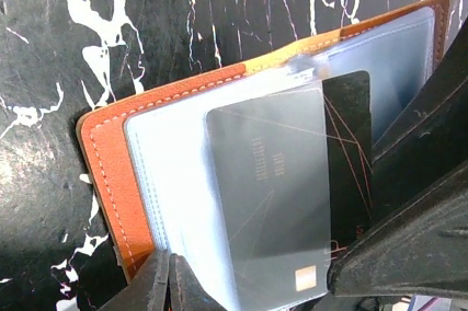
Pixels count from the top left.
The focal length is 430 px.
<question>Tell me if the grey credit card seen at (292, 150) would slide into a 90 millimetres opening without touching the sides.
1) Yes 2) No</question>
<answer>1)</answer>
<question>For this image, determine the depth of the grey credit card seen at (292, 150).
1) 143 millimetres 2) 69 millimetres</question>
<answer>1)</answer>
